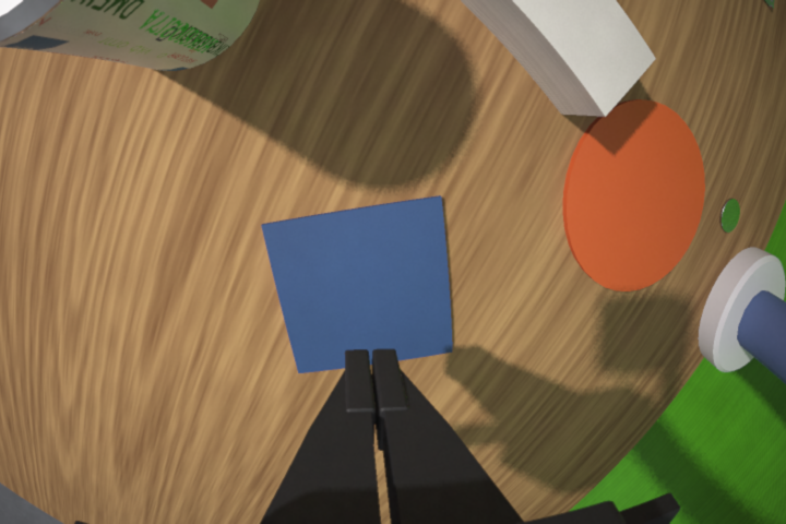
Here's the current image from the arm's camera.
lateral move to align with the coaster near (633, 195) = Right 13.7 cm
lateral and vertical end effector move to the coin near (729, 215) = Right 23.1 cm and up 5.1 cm
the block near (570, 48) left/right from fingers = Right 7.3 cm
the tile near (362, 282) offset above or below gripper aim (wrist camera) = Up 0.8 cm
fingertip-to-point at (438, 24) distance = 14.0 cm
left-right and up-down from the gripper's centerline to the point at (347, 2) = Left 0.7 cm and up 13.2 cm
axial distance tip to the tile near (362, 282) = 5.8 cm
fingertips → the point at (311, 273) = 6.4 cm
